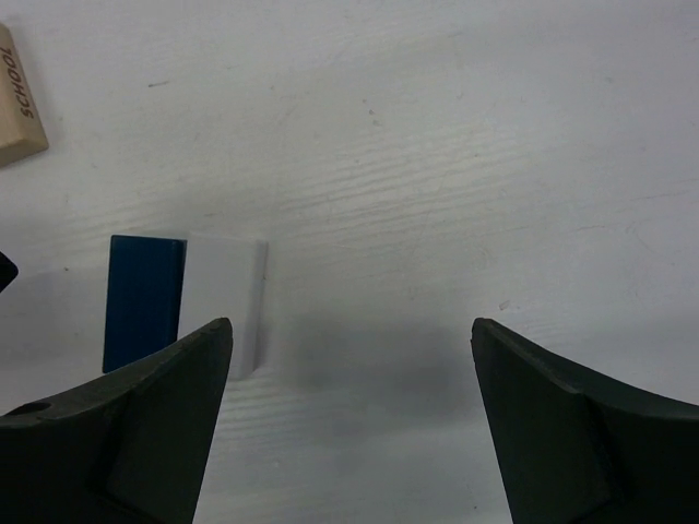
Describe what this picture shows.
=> Two black gripper fingers reach over a pale, scuffed surface holding a blue and white rectangular item, part of a tan block printed SCHOOL, and the tip of something black at the left edge.
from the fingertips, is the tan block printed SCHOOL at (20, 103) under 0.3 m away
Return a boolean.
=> true
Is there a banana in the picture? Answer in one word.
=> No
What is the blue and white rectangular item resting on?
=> A pale, scuffed surface
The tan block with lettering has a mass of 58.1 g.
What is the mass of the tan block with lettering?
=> The tan block with lettering has a mass of 58.1 g.
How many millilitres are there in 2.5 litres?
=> There are 2500 millilitres in 2.5 litres.
